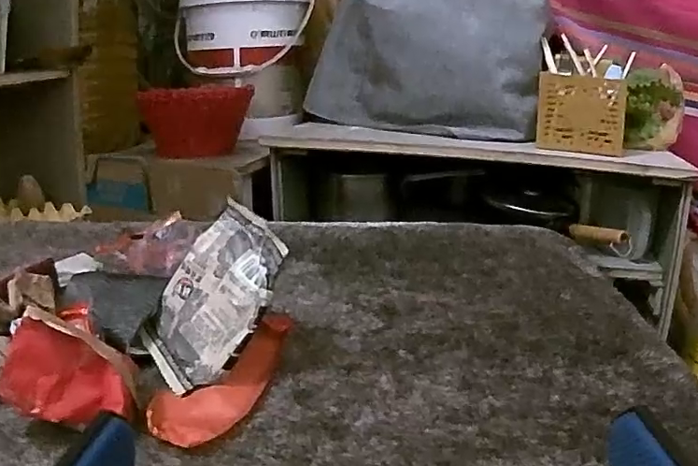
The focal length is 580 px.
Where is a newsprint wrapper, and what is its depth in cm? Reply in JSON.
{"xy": [214, 300], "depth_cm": 36.3}
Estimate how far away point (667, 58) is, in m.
1.137
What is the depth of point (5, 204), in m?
1.025
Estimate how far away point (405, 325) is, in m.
0.437
